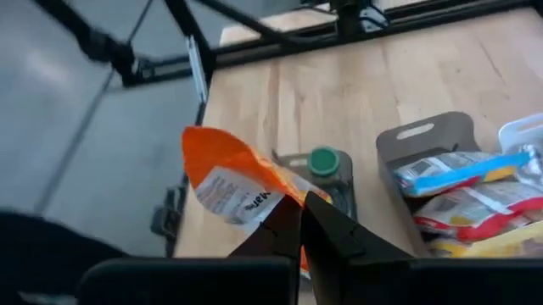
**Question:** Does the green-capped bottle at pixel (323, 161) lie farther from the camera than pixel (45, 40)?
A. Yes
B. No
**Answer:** B. No

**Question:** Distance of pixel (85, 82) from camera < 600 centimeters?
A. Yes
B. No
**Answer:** A. Yes

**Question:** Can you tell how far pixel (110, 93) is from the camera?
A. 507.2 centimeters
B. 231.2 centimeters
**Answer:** B. 231.2 centimeters

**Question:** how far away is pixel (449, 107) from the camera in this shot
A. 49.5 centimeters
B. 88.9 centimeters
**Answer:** A. 49.5 centimeters

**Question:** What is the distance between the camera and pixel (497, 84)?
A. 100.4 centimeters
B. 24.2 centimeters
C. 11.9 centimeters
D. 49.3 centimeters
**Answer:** D. 49.3 centimeters

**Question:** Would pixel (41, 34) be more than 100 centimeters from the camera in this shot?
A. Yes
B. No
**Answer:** A. Yes

